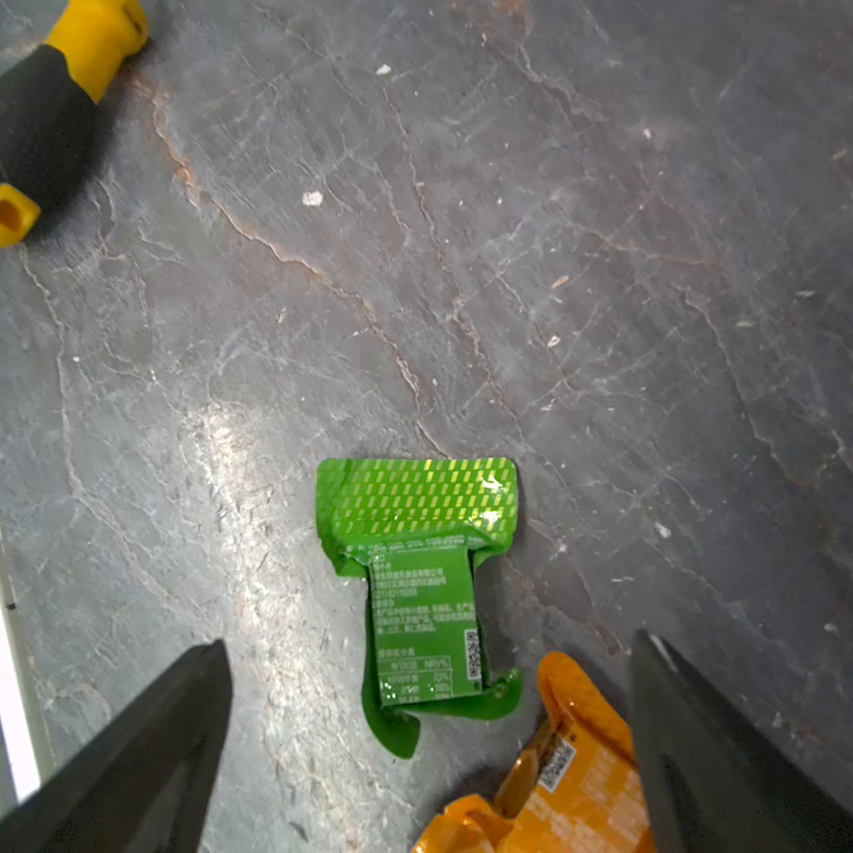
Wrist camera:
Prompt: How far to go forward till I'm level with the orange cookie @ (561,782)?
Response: approx. 1.6 centimeters

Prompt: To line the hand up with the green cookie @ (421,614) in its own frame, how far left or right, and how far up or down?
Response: left by 0.1 centimeters, down by 2.6 centimeters

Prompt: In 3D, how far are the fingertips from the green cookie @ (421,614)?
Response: approx. 4.8 centimeters

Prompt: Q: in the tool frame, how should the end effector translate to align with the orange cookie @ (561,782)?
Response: right by 4.0 centimeters, down by 6.2 centimeters

